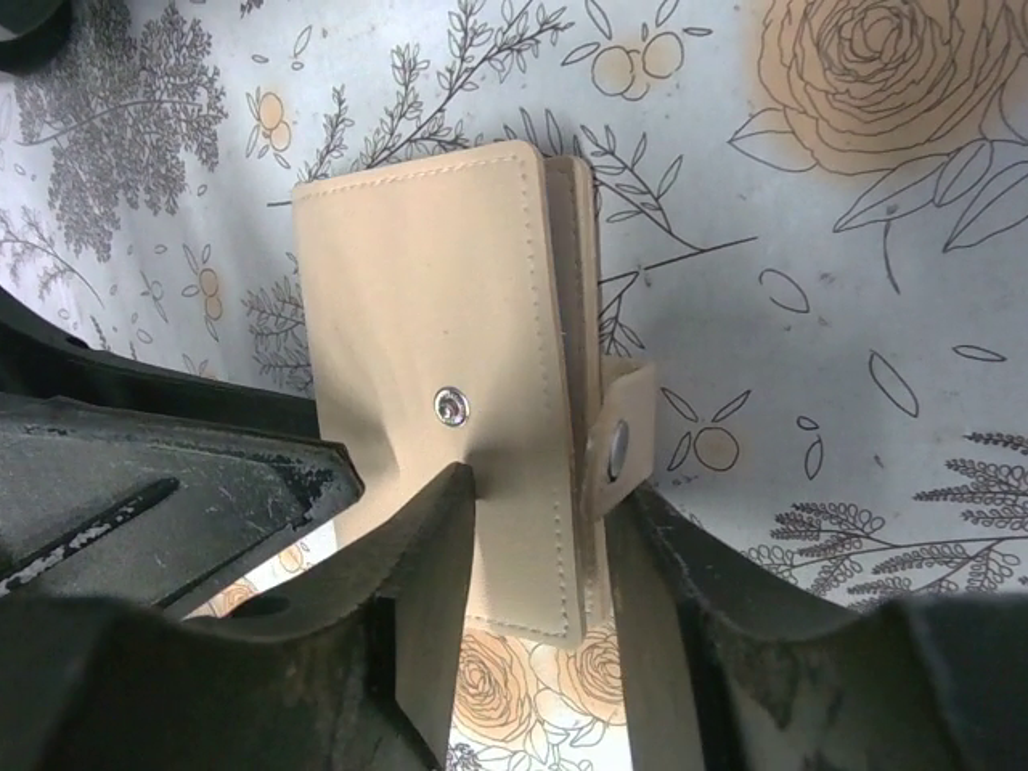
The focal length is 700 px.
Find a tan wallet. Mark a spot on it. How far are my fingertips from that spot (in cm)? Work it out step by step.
Where the fingertips would meet: at (539, 479), depth ≈ 14.9 cm
Tan wallet: at (444, 240), depth ≈ 13.7 cm
Ahead = object depth - fingertip depth = 13.7 - 14.9 = -1.2 cm
Right of the fingertips ≈ -1.9 cm
Down from the fingertips ≈ -4.8 cm
Distance = √(ahead² + right² + down²) = √((-1.2)² + (-1.9)² + (-4.8)²) = 5.3 cm
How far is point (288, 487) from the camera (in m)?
0.148
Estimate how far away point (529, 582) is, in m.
0.143
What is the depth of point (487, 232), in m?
0.131
